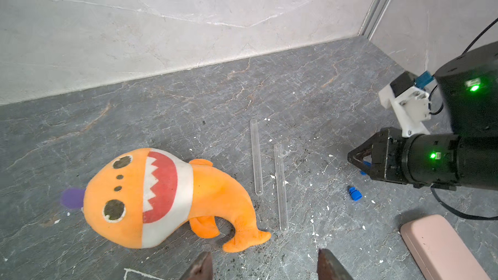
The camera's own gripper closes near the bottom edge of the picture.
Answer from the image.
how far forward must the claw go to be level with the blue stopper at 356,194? Approx. 19.4 cm.
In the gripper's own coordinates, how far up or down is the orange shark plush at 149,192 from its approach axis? 4.2 cm down.
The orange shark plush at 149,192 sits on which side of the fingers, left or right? Left.
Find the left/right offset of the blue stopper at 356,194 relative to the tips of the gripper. 15.7 cm right.
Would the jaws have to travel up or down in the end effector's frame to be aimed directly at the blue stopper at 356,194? Down.
